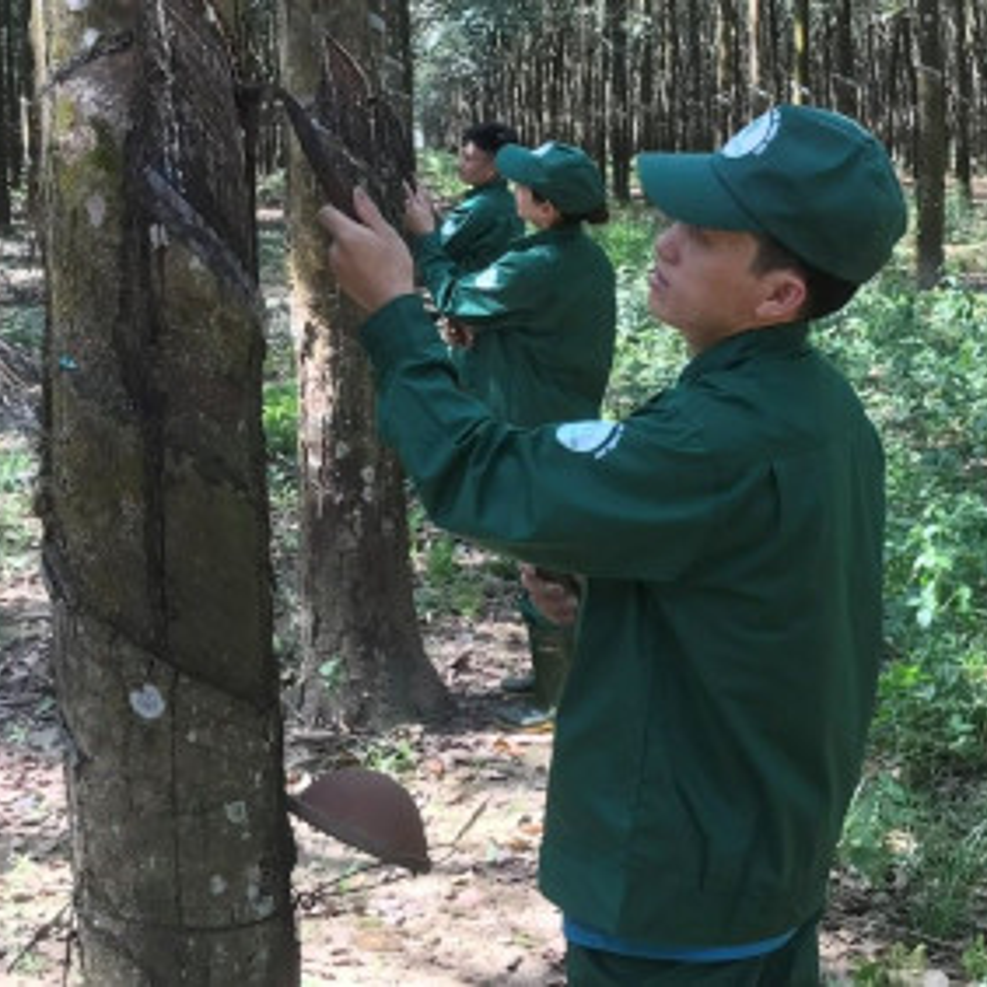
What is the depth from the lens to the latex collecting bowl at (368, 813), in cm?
229.7
